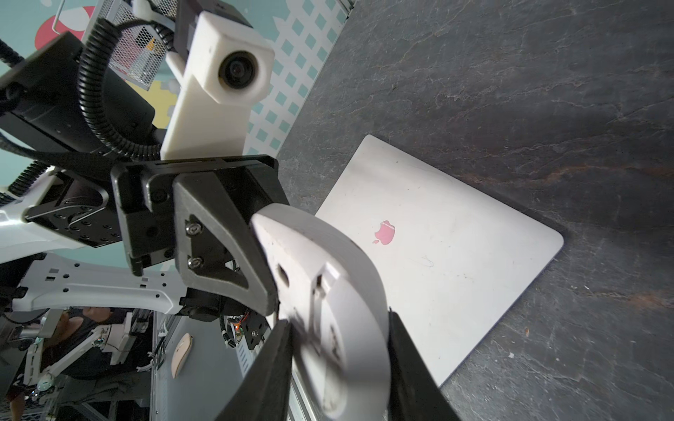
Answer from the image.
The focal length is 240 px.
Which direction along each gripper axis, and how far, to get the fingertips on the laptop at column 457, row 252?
14.5 centimeters right, then 8.2 centimeters down, then 16.2 centimeters forward.

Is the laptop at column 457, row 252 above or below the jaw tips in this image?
Above.

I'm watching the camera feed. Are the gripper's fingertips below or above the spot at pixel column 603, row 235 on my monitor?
Below.

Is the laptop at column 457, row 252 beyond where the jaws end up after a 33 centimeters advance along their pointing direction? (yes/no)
No.

